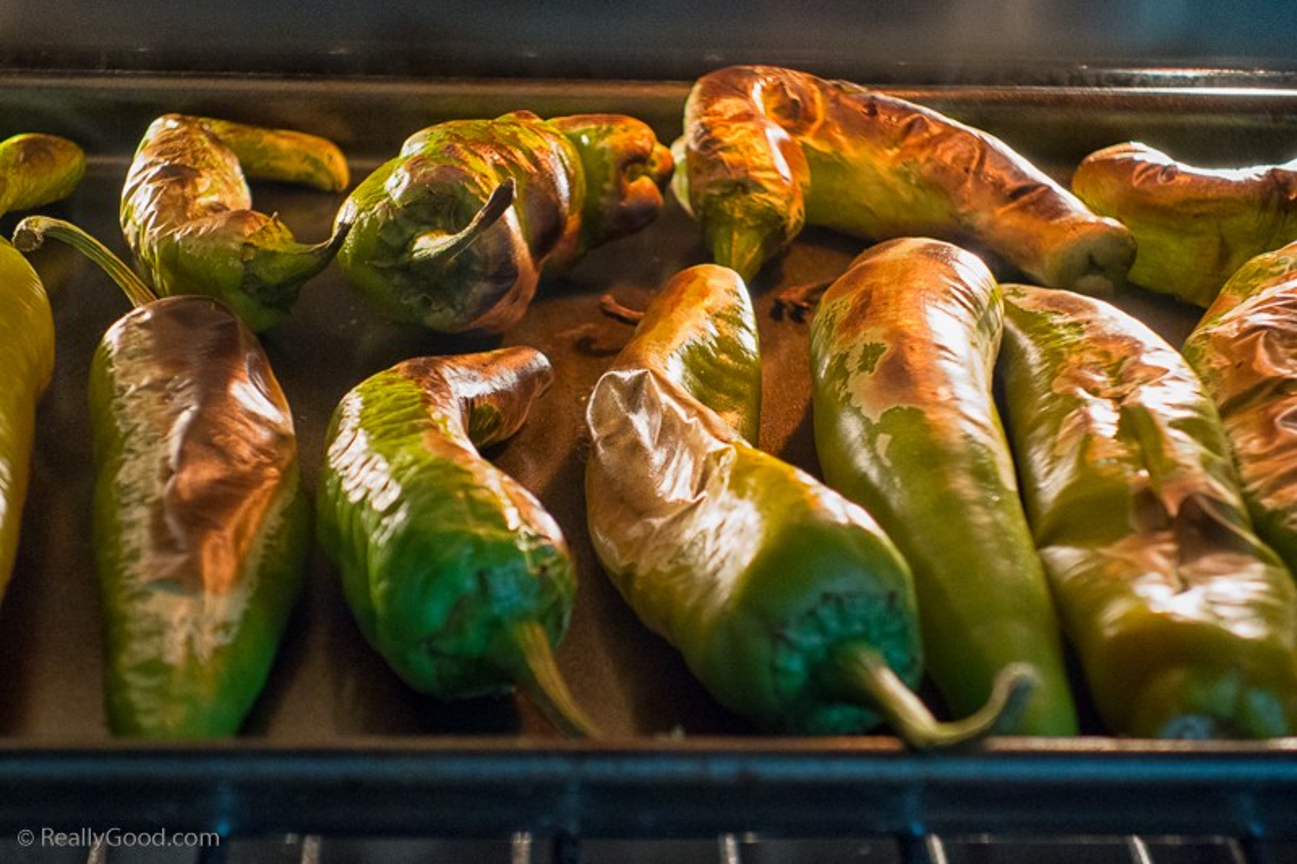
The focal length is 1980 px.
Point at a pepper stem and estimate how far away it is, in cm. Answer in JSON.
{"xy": [911, 707], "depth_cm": 43.2}
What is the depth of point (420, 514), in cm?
47.7
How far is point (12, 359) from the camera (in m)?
0.556
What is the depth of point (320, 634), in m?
0.512
